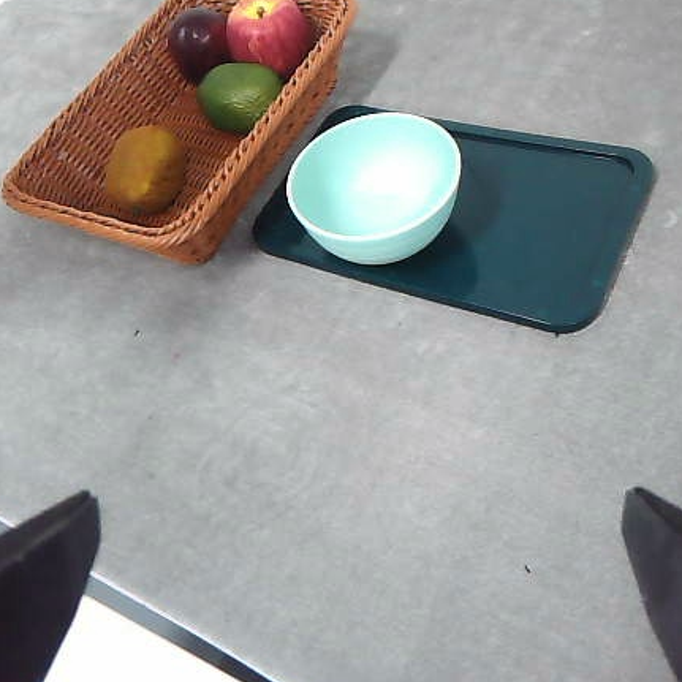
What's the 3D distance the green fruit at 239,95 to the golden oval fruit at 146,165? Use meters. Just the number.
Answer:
0.095
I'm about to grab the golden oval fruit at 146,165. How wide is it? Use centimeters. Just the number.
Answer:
6.0
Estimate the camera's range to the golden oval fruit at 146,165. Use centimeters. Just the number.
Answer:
54.2
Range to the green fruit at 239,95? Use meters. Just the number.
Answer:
0.569
